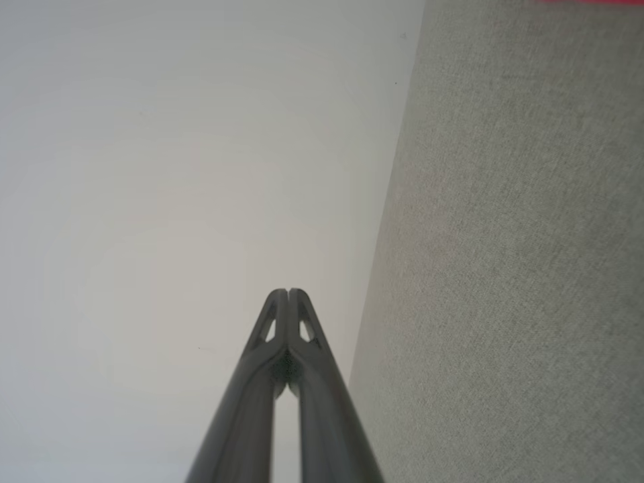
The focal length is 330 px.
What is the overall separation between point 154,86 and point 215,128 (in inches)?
4.47

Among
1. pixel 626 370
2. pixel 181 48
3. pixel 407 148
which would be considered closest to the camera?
pixel 626 370

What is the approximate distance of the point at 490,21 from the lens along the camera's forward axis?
0.693 ft

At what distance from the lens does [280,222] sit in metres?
0.656

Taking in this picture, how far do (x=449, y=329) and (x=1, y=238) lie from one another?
832 mm

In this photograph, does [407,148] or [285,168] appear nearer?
[407,148]

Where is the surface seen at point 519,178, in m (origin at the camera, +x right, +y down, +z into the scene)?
(0.105, -0.034, 0.187)

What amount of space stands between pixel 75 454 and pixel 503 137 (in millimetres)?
1414

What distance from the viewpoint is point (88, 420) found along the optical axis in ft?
2.953

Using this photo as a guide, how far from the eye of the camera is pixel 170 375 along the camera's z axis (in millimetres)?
836

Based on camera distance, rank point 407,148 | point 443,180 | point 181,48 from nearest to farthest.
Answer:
point 443,180 → point 407,148 → point 181,48

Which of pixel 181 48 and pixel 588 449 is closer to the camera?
pixel 588 449

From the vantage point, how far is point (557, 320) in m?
0.165

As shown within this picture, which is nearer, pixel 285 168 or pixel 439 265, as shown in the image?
pixel 439 265

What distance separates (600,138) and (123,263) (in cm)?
74.5

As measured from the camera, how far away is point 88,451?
978 mm

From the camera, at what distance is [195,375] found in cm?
84.4

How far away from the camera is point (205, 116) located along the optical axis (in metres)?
0.541

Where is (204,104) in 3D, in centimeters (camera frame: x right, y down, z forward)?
(-19.5, -22.8, 53.1)

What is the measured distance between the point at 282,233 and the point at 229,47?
1.114ft

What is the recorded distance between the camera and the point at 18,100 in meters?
0.487

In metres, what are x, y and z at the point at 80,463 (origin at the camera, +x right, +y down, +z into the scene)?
(-0.809, 0.751, 1.006)
